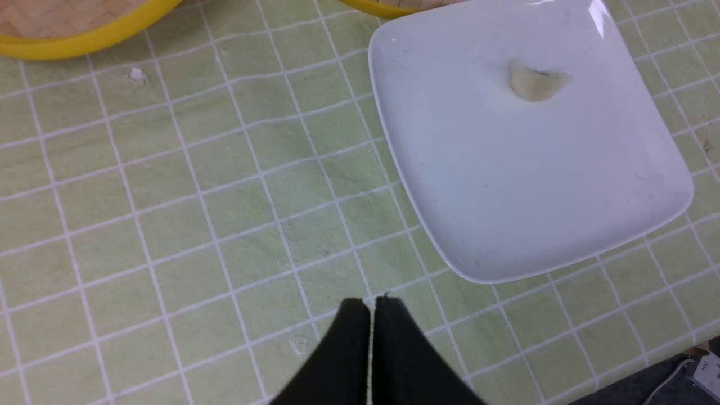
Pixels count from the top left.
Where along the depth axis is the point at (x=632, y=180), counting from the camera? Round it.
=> 44 cm
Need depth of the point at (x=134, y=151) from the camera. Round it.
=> 39 cm
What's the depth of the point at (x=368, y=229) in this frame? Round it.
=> 40 cm
